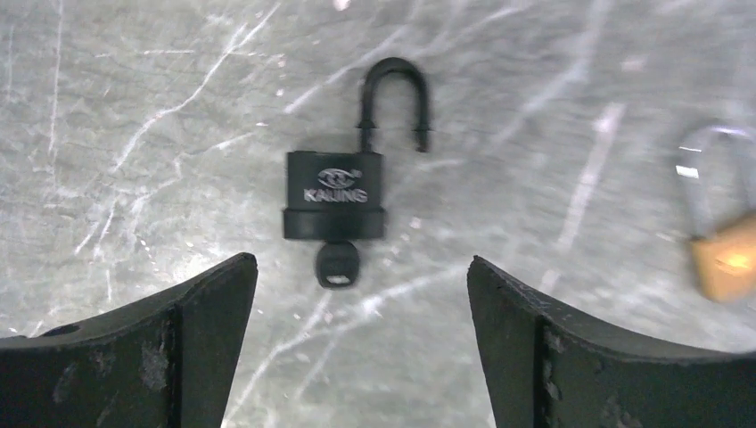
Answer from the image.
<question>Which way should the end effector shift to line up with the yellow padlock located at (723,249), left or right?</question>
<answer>Right</answer>
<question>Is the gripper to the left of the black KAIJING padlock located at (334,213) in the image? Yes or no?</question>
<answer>No</answer>
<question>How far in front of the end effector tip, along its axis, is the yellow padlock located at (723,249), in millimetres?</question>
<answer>Approximately 63 millimetres</answer>
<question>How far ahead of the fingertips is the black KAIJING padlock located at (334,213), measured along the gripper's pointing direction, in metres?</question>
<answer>Approximately 0.051 metres</answer>
